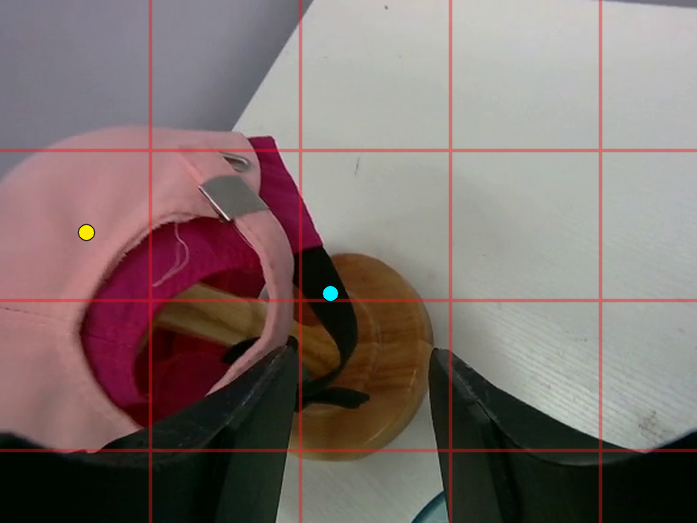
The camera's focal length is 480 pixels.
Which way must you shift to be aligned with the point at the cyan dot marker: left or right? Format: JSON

{"answer": "left"}

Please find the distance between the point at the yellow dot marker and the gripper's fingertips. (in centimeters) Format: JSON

{"answer_cm": 9.8}

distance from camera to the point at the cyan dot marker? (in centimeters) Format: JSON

{"answer_cm": 20.1}

